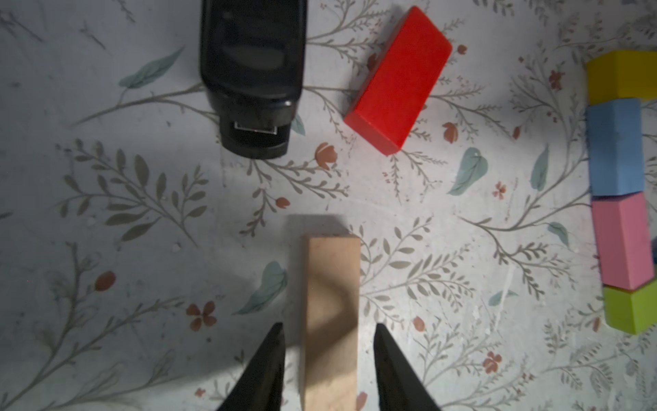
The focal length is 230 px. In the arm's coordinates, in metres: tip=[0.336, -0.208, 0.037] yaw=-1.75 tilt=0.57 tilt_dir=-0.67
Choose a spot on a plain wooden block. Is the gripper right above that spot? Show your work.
Plain wooden block: pixel (330, 313)
Going straight down, the gripper lands at: (324, 329)
Gap right in the picture ≈ 0.003 m
Gap up in the picture ≈ 0.006 m
Picture right, in the arm's axes = (cos(yaw), sin(yaw)) = (cos(-1.75), sin(-1.75)) = (-0.178, -0.984)
Picture up, in the arm's axes = (-sin(yaw), cos(yaw)) = (0.984, -0.178)
Move = gap right · picture right + gap up · picture up = 0.003 · (-0.178, -0.984) + 0.006 · (0.984, -0.178) = (0.005, -0.004) m
Target = tip + move = (0.336, -0.208) + (0.005, -0.004) = (0.341, -0.212) m
Distance to move = √(0.005² + (-0.004)²) = 0.006 m
Lined up (within 0.02 m)? 0.006 < 0.02, so yes
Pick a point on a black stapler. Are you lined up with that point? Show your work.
Black stapler: pixel (253, 71)
Going straight down, the gripper lands at: (324, 329)
Gap right in the picture ≈ -0.029 m
Gap up in the picture ≈ 0.082 m
Picture right, in the arm's axes = (cos(yaw), sin(yaw)) = (cos(-1.75), sin(-1.75)) = (-0.178, -0.984)
Picture up, in the arm's axes = (-sin(yaw), cos(yaw)) = (0.984, -0.178)
Move = gap right · picture right + gap up · picture up = -0.029 · (-0.178, -0.984) + 0.082 · (0.984, -0.178) = (0.086, 0.014) m
Target = tip + move = (0.336, -0.208) + (0.086, 0.014) = (0.422, -0.194) m
Distance to move = √(0.086² + 0.014²) = 0.087 m
Lined up (within 0.02 m)? 0.087 ≥ 0.02, so no
